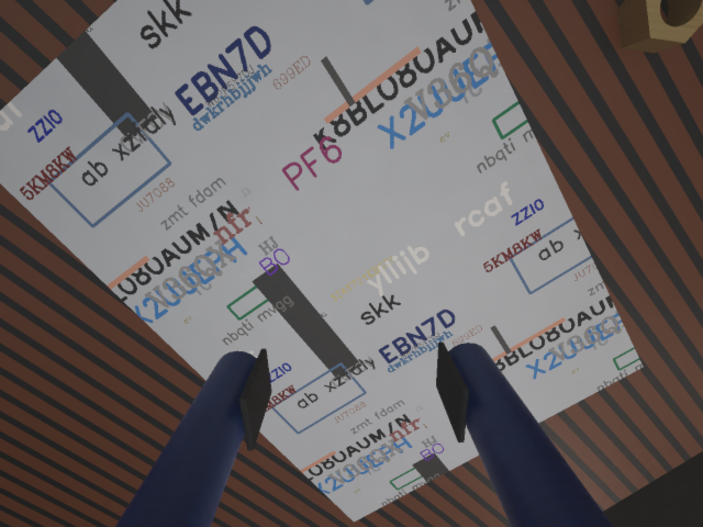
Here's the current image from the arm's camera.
<question>What is the distance between the camera and the spot at column 522, row 35? [millimeters]</question>
<answer>137 millimetres</answer>
<question>How distant is the nut seen at column 650, row 27 from the spot at column 551, row 236? [millimeters]</question>
<answer>88 millimetres</answer>
<question>depth from camera for the nut seen at column 650, row 27
[millimeters]</question>
<answer>126 millimetres</answer>
